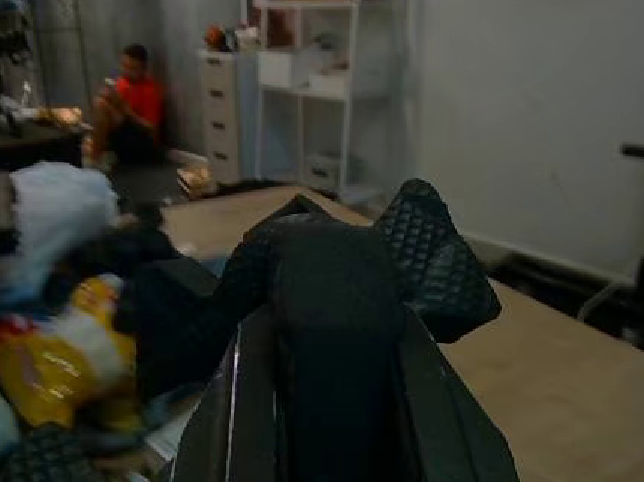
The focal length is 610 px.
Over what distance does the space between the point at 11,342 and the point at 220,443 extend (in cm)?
31.4

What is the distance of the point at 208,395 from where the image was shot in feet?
0.26

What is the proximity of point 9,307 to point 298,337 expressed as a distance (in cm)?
39.6

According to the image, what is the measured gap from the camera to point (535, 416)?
0.42 meters

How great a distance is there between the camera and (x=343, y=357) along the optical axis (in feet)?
0.26

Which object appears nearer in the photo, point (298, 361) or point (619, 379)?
point (298, 361)

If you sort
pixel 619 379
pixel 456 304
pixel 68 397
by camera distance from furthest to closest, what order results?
pixel 619 379 → pixel 68 397 → pixel 456 304

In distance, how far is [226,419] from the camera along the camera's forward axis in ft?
0.24

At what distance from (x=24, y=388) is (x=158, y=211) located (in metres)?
0.28

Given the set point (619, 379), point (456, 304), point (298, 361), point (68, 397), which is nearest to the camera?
point (298, 361)

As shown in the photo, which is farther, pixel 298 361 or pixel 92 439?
pixel 92 439

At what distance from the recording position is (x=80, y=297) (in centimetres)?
37.3

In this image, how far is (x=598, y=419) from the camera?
0.42 m

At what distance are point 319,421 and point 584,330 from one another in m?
0.51

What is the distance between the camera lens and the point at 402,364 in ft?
0.26

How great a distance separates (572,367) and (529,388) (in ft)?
0.16

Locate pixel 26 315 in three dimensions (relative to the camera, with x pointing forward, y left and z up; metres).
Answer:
(0.356, 0.179, -0.045)

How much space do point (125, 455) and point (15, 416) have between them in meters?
0.07

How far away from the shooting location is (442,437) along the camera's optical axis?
71mm

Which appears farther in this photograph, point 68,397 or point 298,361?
point 68,397

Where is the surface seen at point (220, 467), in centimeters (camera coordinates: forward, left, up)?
(6.7, 1.1, -2.5)

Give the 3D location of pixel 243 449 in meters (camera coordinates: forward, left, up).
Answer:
(0.068, 0.009, -0.023)

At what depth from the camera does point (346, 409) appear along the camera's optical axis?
0.256ft
